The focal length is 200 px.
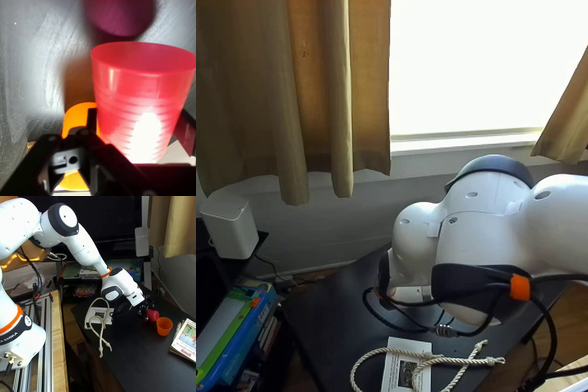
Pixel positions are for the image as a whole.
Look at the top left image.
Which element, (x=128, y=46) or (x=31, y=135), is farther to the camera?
(x=31, y=135)

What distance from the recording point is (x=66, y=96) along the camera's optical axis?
232 mm

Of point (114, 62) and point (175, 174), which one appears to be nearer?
point (175, 174)

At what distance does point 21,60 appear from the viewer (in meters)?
0.184

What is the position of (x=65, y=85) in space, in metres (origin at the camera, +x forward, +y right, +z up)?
(0.218, -0.035, 0.014)

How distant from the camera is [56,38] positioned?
17.2 cm

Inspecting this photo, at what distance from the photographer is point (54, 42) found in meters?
0.174

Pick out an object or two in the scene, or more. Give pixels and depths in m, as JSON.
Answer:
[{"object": "red cup", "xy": [140, 109], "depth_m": 0.123}]

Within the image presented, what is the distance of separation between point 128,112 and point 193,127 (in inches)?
1.76

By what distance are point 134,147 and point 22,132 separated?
0.629 feet

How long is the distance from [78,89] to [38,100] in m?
0.049

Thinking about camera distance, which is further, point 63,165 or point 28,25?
point 28,25

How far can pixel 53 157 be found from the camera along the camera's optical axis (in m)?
0.102

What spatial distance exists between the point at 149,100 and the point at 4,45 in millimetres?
129

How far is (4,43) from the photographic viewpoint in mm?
168

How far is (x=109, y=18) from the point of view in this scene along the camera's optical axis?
0.164m

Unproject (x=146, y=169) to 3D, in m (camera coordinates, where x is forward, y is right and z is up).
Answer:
(0.093, 0.022, -0.033)

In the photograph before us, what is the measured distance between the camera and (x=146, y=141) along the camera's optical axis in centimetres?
14.0
